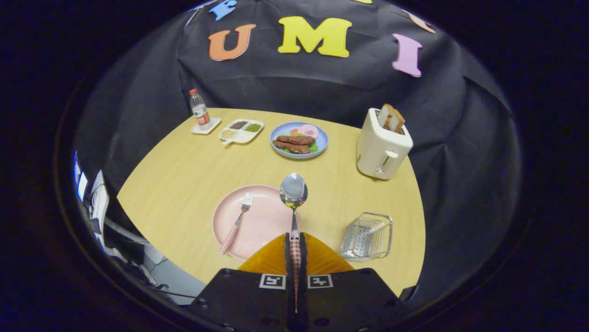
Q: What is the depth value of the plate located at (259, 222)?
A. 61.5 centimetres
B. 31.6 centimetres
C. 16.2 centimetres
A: B. 31.6 centimetres
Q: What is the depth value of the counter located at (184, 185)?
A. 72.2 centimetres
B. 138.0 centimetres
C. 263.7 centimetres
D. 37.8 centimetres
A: D. 37.8 centimetres
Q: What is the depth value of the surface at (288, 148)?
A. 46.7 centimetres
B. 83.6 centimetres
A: A. 46.7 centimetres
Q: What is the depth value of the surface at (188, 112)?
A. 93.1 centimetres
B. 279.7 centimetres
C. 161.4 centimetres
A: A. 93.1 centimetres
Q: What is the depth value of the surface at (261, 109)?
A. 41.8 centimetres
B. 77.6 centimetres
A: B. 77.6 centimetres
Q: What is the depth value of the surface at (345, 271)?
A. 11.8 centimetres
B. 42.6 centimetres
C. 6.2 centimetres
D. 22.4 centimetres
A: C. 6.2 centimetres
